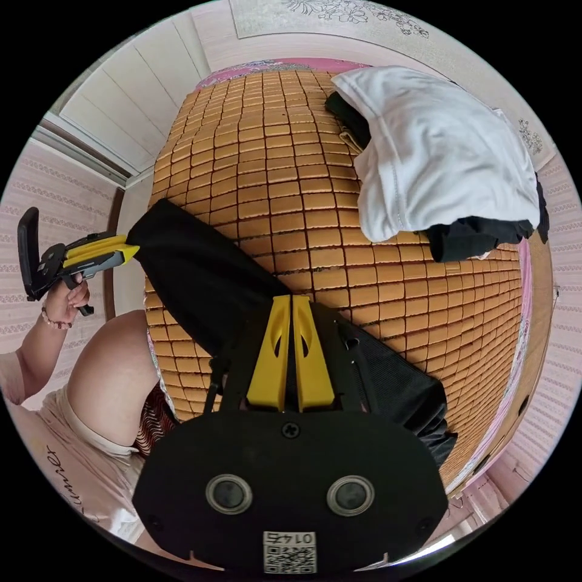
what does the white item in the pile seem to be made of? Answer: it looks like soft fabric.
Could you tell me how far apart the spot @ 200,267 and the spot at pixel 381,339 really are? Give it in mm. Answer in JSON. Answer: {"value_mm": 230}
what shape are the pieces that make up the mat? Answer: they're small rectangles laid out in a grid.
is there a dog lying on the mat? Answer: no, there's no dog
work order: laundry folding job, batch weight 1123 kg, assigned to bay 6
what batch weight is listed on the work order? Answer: 1123 kg
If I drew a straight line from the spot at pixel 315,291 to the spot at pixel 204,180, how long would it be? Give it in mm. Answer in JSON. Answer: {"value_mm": 209}
